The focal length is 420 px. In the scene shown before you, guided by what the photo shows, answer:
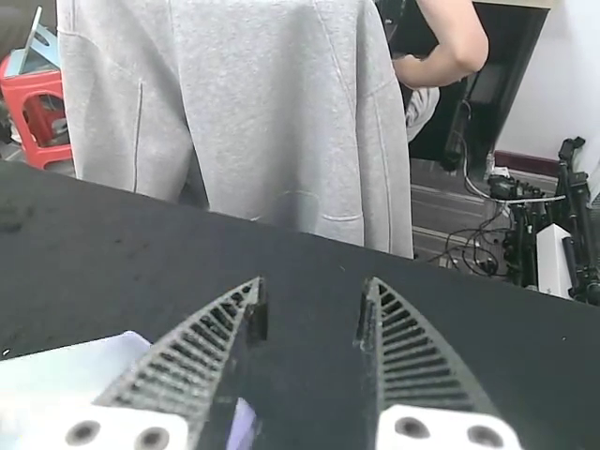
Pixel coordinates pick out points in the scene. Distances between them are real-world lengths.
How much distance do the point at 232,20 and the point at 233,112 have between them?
129 mm

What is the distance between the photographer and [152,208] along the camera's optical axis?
0.59 m

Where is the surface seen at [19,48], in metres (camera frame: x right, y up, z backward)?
(-1.013, 0.635, -1.561)

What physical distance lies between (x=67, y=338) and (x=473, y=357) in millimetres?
417

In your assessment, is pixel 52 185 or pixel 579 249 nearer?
pixel 52 185

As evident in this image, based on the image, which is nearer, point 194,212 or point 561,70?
point 194,212

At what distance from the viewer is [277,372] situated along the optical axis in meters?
0.42

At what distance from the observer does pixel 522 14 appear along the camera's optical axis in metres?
1.18

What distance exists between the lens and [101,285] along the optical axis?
0.50 meters

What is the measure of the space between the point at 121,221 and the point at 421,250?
733 millimetres

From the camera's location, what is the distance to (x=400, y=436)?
0.07 m

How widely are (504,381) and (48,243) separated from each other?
0.55 meters

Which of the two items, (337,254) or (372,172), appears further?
(372,172)

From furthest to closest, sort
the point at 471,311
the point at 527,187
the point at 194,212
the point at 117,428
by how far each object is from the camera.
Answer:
the point at 527,187 > the point at 194,212 > the point at 471,311 > the point at 117,428

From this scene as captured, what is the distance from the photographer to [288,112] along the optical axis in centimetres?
63.5

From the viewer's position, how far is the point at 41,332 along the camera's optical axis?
0.46m

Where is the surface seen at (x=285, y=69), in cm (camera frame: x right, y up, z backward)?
(-1.3, 21.0, -59.2)

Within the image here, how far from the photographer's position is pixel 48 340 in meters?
0.45

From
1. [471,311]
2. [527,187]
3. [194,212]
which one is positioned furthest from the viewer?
[527,187]

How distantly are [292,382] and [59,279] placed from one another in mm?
307

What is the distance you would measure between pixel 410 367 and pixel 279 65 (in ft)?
1.82

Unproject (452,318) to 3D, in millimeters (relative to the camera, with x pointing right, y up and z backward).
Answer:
(165, -102, -446)

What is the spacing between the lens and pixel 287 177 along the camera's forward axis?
71.6 centimetres
